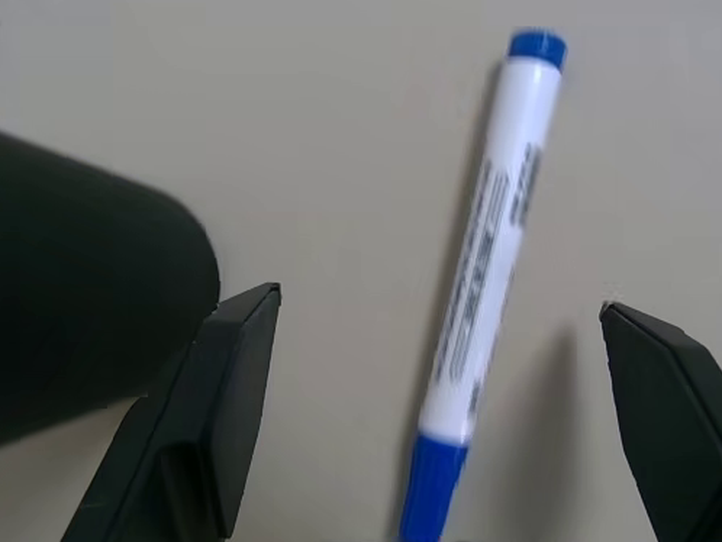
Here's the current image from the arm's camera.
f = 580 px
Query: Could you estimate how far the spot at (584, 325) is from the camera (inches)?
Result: Estimated at 5.6 in.
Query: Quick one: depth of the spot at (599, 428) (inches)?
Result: About 5.6 in.
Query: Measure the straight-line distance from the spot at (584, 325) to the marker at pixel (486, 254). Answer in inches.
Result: About 1.3 in.
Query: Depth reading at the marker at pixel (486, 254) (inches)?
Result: It's roughly 5.6 in from the lens.
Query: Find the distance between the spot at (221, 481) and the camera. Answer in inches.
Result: Maybe 3.3 in.
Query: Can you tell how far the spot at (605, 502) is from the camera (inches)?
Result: Roughly 5.5 in.
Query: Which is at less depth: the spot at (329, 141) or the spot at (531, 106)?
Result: That's the spot at (531, 106).
